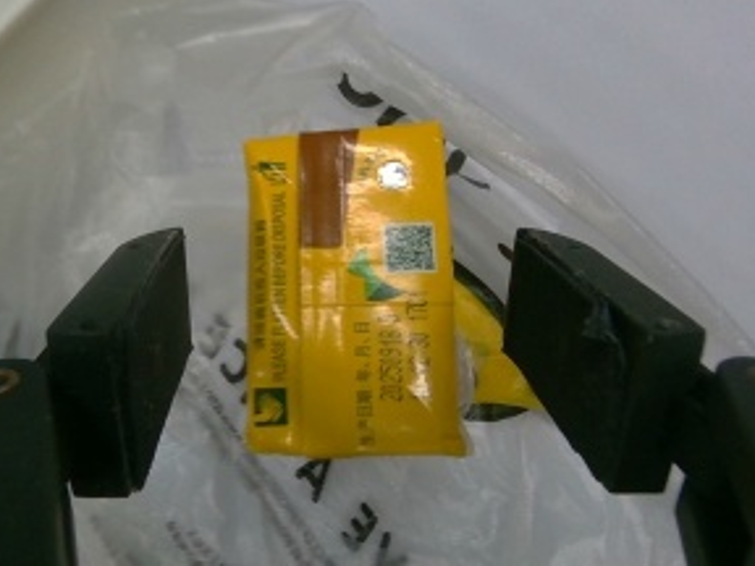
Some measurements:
- Would a 7 centimetres slot accommodate the yellow carton at (349,239) widthwise? Reply YES or NO.
- YES
- How far does the camera sit from the yellow carton at (349,239)?
- About 11 centimetres
- What's the biggest dimension of the yellow carton at (349,239)?
- About 6 centimetres
